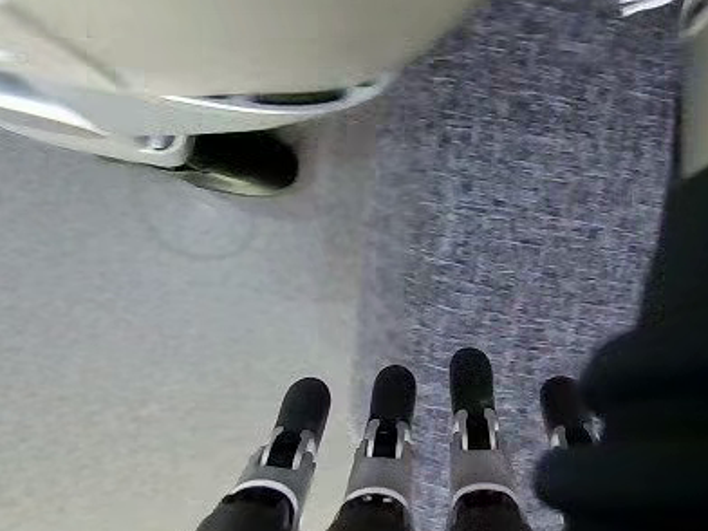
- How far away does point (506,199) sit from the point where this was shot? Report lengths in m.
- Maybe 0.216 m.
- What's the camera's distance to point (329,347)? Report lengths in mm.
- I'd estimate 599 mm.
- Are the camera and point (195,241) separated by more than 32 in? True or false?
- false
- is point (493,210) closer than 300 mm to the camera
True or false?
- true
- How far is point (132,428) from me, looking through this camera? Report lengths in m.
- I'd estimate 0.583 m.
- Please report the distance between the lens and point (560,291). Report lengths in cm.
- The depth is 21.3 cm.
